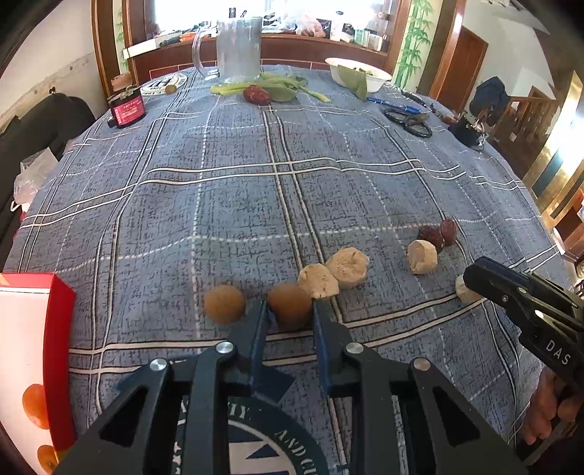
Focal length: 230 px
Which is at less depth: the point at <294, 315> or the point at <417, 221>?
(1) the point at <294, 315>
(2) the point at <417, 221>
1
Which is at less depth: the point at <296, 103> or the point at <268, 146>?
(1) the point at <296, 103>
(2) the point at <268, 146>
2
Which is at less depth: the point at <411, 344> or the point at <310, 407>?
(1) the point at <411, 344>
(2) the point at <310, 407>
2
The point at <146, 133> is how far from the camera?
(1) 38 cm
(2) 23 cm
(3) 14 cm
2
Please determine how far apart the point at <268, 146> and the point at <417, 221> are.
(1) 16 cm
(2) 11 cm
1
